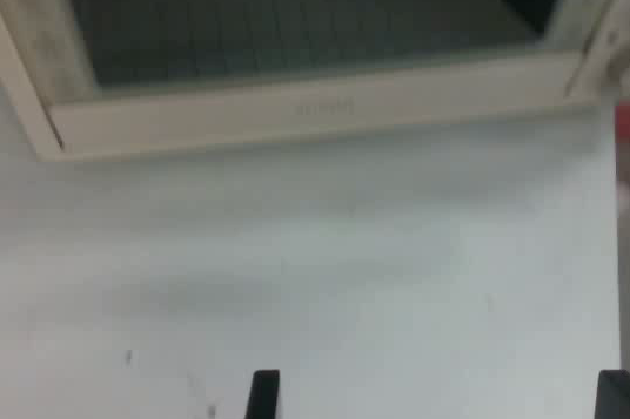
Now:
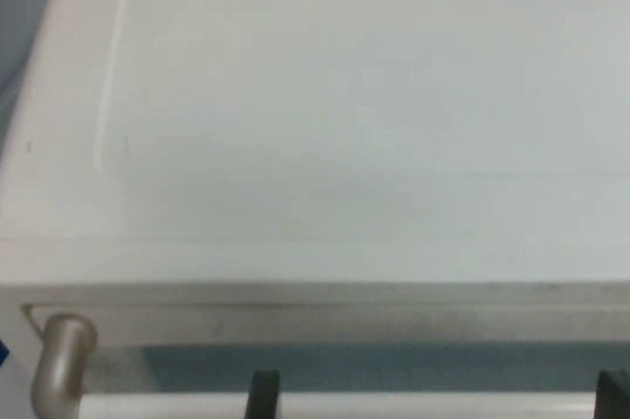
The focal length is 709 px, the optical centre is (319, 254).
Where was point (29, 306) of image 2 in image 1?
out of view
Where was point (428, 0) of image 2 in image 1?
out of view
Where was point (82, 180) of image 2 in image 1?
out of view
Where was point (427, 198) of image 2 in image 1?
out of view
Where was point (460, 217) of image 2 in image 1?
out of view
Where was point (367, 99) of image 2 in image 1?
out of view
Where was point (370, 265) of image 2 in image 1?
out of view
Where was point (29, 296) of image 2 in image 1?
out of view
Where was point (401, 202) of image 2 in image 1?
out of view
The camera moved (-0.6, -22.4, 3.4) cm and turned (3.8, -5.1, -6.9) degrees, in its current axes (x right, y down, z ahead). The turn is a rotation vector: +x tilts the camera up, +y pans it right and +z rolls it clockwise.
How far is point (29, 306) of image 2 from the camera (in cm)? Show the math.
Same point in image 1: out of view, so can't triangulate
Depth by eye: about 30.9 cm
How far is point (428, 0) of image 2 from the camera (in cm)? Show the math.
Same point in image 1: out of view, so can't triangulate
Depth by eye: about 40.0 cm
